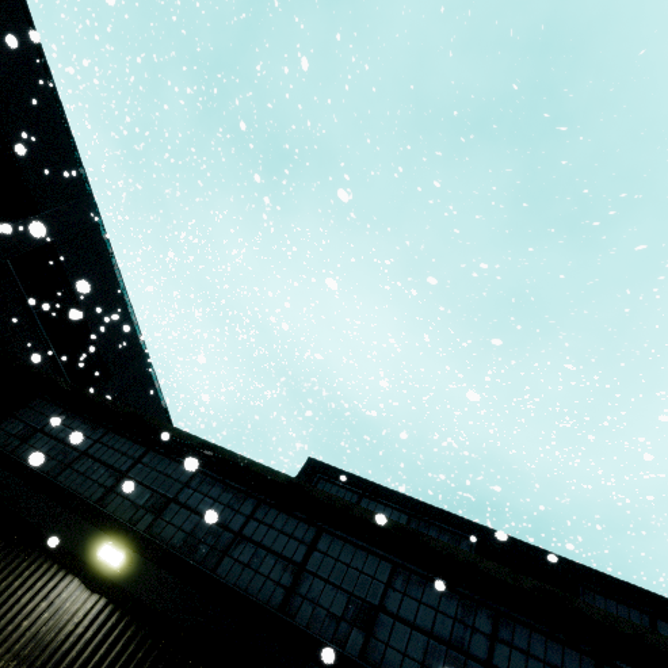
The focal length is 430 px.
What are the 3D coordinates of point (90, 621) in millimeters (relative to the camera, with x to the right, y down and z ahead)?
(-3456, 4061, 5839)

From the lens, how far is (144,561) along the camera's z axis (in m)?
6.53

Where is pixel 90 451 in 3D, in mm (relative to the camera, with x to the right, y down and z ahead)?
(-5006, 2420, 8456)

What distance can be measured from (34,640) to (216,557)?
8.50 feet

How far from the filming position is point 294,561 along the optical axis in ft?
22.0

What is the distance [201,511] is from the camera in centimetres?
738

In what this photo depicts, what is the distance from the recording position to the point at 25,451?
847 cm

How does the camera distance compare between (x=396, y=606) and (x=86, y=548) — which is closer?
(x=396, y=606)

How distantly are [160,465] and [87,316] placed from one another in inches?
506

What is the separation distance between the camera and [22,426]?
9.06m

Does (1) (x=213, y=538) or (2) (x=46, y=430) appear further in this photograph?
(2) (x=46, y=430)

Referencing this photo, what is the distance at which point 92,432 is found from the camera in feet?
29.1

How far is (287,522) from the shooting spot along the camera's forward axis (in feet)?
23.7

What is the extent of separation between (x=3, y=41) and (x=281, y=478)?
53.7 ft

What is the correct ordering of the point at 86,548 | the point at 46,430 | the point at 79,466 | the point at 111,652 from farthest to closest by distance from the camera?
1. the point at 46,430
2. the point at 79,466
3. the point at 86,548
4. the point at 111,652

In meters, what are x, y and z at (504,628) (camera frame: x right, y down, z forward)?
(2.25, 3.94, 6.02)

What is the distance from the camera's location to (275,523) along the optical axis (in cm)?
721

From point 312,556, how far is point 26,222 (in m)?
15.3

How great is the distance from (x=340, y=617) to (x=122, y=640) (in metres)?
2.99

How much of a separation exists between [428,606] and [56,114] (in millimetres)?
18755

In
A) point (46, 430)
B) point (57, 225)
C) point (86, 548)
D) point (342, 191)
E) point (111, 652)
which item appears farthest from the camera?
point (57, 225)

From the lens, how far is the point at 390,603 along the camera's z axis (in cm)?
623

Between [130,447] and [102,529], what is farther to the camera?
[130,447]
